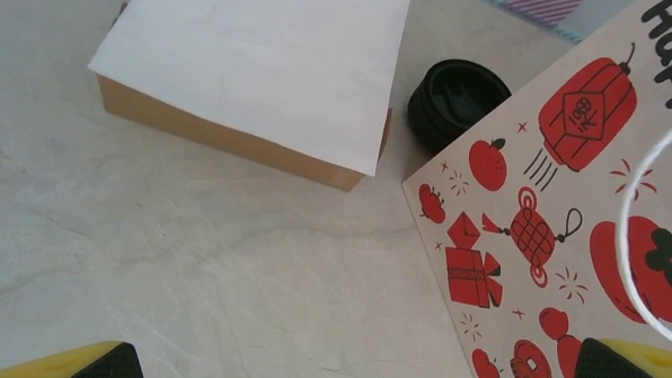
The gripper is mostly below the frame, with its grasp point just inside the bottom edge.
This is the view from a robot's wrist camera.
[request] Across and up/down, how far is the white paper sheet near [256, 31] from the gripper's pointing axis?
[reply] 75mm left; 38mm up
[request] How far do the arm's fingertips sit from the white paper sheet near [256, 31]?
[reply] 303mm
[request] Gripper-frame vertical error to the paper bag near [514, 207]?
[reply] 62mm down
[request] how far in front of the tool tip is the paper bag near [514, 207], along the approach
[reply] 192mm
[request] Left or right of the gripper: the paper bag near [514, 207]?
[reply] right
